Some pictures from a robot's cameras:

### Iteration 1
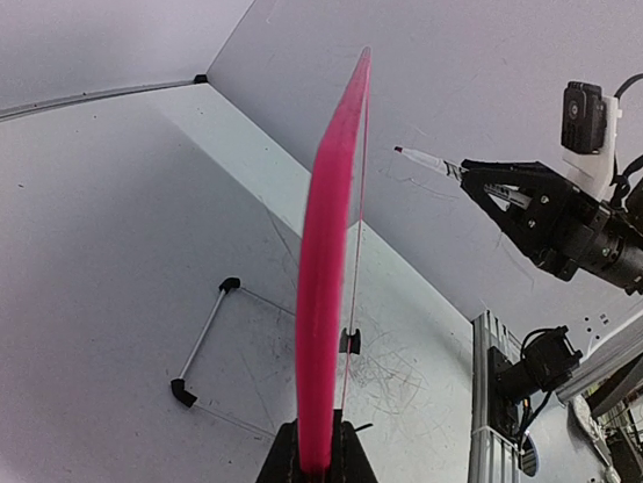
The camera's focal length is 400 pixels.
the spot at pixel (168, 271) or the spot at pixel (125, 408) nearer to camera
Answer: spot at pixel (125, 408)
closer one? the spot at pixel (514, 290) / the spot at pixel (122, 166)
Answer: spot at pixel (122, 166)
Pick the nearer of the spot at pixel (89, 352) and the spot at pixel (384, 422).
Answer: spot at pixel (89, 352)

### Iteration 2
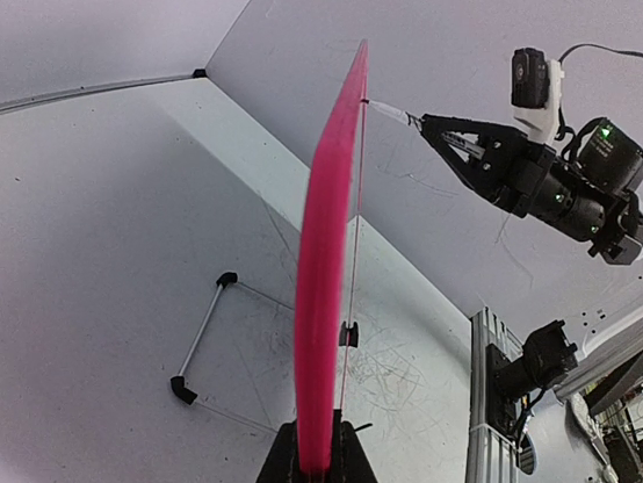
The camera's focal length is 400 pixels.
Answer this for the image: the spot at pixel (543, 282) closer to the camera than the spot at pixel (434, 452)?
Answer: No.
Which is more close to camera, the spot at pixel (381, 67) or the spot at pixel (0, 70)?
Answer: spot at pixel (0, 70)
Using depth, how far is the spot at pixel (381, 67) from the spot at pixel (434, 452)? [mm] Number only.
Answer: 595
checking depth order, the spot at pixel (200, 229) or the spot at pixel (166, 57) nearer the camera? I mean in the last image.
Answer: spot at pixel (200, 229)
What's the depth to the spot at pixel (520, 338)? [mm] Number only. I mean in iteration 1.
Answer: 725
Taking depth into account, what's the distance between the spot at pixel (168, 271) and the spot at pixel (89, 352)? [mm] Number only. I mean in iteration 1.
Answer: 123
